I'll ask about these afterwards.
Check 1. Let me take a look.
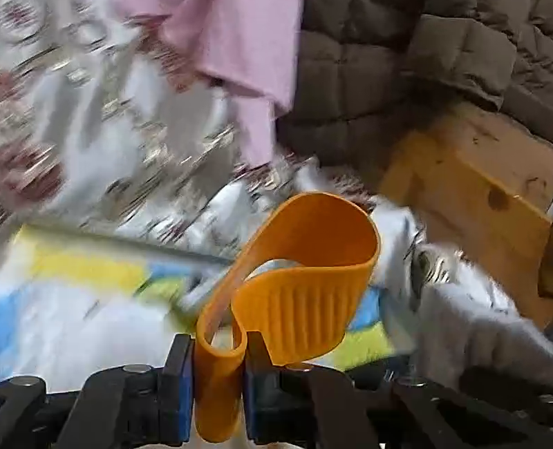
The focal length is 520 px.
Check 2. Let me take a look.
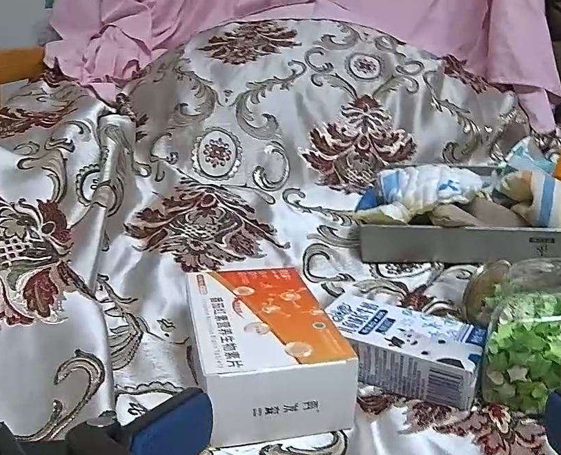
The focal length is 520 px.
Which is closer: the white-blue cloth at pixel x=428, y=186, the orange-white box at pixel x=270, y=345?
the orange-white box

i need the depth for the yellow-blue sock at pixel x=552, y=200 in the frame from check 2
Close to 42.6 cm.

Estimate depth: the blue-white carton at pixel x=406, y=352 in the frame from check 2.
Around 29.5 cm.

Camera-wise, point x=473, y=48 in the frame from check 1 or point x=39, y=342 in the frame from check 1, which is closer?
Point x=39, y=342 in the frame from check 1 is the nearer one.

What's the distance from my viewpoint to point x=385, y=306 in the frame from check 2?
The camera is 34.8 cm from point x=385, y=306 in the frame from check 2.

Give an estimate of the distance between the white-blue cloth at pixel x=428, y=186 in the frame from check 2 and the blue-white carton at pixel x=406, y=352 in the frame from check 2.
About 23.5 cm, straight-line.

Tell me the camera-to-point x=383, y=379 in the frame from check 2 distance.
30.2 cm, roughly.

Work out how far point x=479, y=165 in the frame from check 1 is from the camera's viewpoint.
Around 62.2 cm.

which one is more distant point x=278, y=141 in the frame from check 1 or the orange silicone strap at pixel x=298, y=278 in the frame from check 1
Farther: point x=278, y=141 in the frame from check 1

